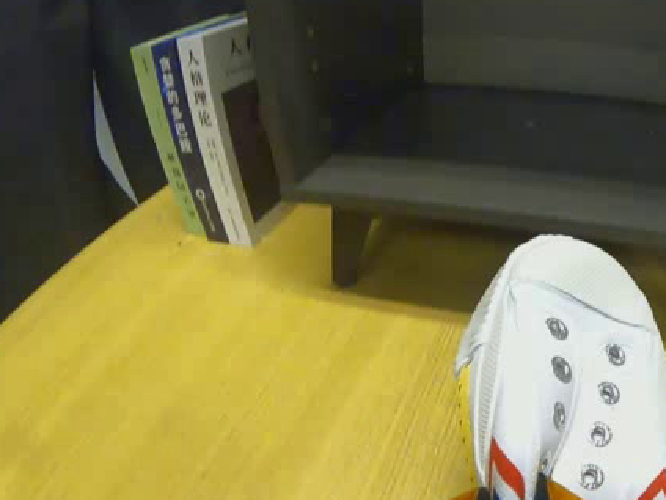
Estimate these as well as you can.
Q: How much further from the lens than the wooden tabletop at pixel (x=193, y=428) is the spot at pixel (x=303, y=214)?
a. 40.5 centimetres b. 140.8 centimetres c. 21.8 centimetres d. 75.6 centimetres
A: c.
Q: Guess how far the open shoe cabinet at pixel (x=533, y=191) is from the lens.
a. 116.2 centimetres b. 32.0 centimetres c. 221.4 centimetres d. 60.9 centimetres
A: b.
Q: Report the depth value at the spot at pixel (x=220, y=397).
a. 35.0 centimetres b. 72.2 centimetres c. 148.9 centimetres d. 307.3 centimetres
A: a.
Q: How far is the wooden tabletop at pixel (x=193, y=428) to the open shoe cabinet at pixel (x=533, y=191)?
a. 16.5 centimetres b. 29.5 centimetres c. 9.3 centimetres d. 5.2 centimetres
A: b.
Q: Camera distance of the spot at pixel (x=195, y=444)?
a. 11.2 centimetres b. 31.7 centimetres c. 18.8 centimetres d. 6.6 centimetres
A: b.
